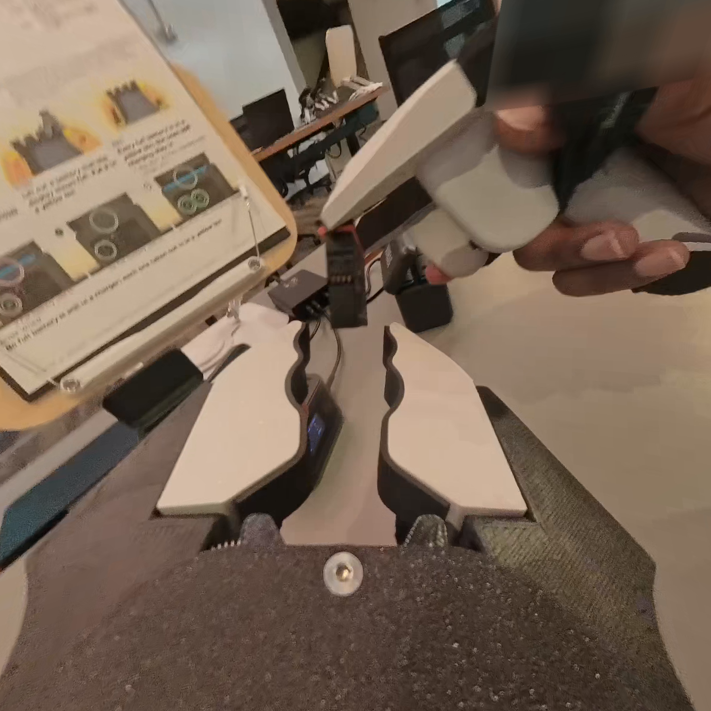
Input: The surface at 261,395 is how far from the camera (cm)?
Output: 8.8 cm
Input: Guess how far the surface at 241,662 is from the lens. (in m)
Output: 0.041 m
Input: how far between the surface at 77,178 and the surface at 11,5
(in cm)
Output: 15.5 cm
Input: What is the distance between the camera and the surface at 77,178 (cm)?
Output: 28.7 cm
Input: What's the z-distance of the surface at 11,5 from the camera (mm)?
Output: 273 mm
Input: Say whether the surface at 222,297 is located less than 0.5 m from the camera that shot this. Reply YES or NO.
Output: YES
